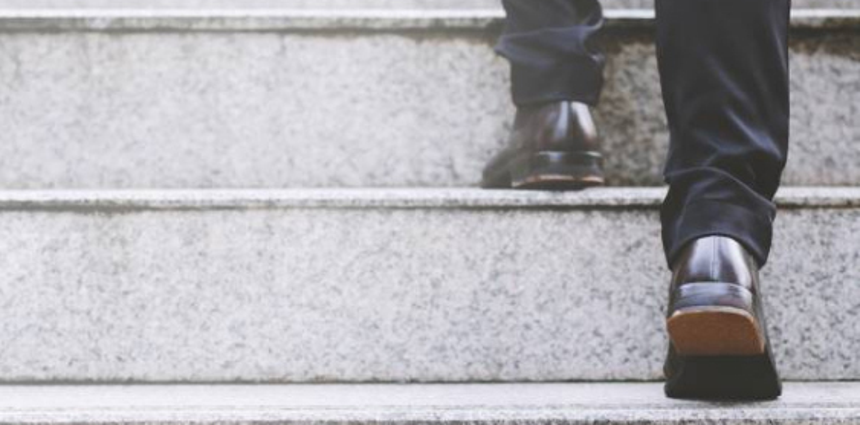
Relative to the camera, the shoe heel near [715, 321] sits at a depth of 1.3 metres.
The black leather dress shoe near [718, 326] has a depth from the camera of 1.3 metres.
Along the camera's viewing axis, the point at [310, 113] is 1.8 metres out.
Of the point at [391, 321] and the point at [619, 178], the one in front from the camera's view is the point at [391, 321].
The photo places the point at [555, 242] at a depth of 1.5 metres.
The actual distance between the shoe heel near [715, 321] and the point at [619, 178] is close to 0.5 metres.
